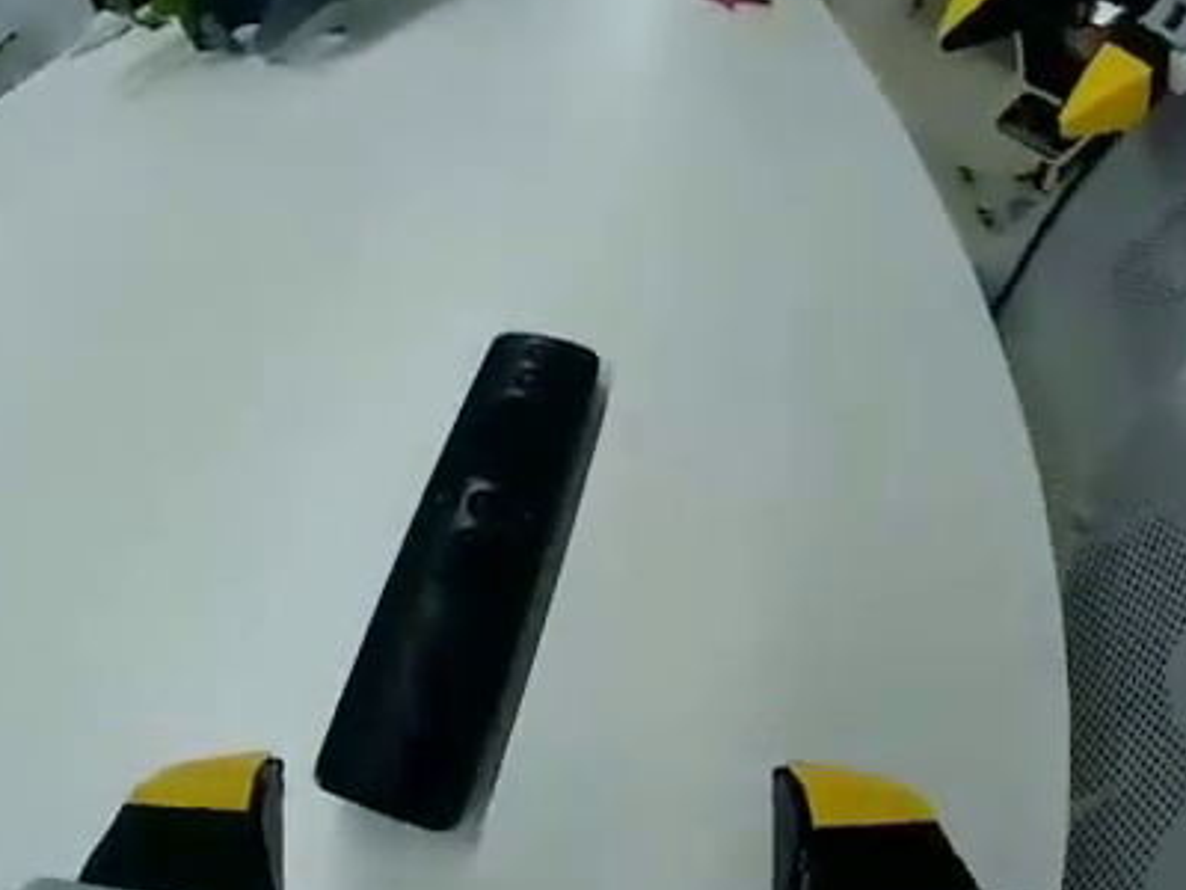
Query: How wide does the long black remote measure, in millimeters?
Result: 38 millimeters
